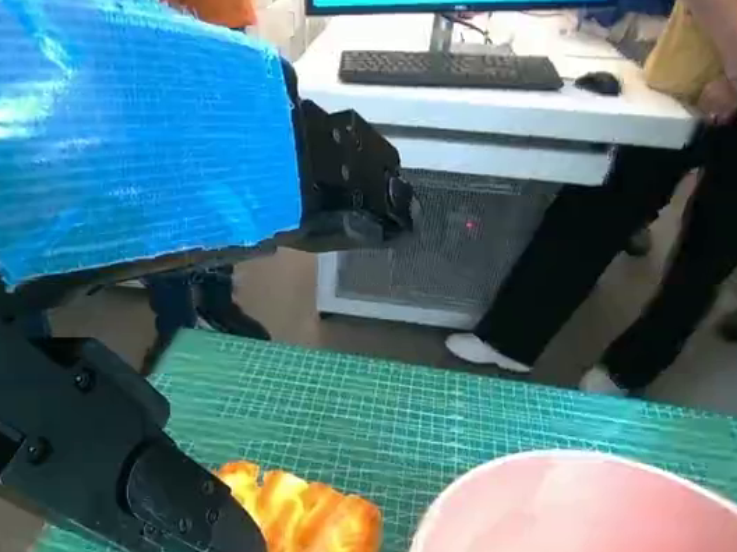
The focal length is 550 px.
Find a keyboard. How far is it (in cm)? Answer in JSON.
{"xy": [454, 70], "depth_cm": 104.1}
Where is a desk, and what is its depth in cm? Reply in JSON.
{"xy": [517, 98], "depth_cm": 97.8}
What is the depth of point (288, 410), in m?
0.451
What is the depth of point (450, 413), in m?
0.456
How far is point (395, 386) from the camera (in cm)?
47.8
